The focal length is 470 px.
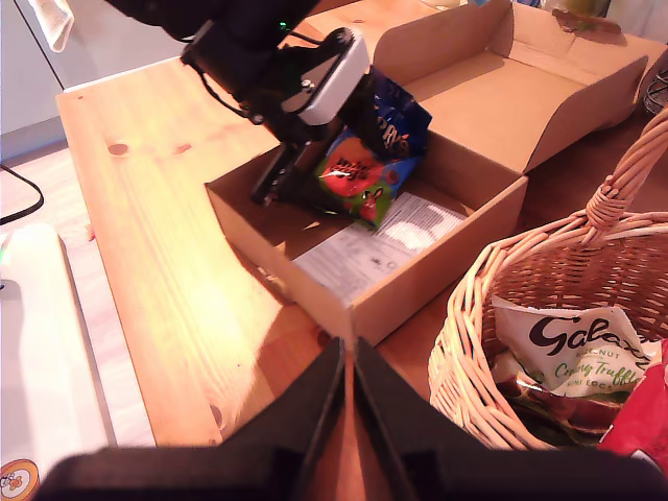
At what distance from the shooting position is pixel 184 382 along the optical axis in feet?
1.205

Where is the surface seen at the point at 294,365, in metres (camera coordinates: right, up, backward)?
(-0.036, -0.088, -0.369)

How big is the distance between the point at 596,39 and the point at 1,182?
5.948 feet

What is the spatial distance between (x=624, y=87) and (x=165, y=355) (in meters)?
0.494

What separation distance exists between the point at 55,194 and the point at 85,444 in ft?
4.668

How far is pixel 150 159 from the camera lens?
0.582 meters

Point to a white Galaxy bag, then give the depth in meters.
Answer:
(569,350), 0.299 meters

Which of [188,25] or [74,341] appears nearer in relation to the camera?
[188,25]

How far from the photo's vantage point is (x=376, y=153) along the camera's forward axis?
43.5 centimetres

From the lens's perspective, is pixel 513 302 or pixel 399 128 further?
pixel 399 128

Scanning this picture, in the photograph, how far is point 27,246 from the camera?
0.474 meters

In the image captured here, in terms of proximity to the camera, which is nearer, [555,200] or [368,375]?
[368,375]

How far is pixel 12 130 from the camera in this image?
1582 millimetres

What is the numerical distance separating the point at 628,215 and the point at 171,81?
2.144 feet

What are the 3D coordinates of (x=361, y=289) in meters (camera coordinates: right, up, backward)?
(0.018, -0.031, -0.405)

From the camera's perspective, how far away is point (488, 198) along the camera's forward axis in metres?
0.437

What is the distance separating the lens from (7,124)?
156.6 centimetres

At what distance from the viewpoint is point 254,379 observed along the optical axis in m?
0.364
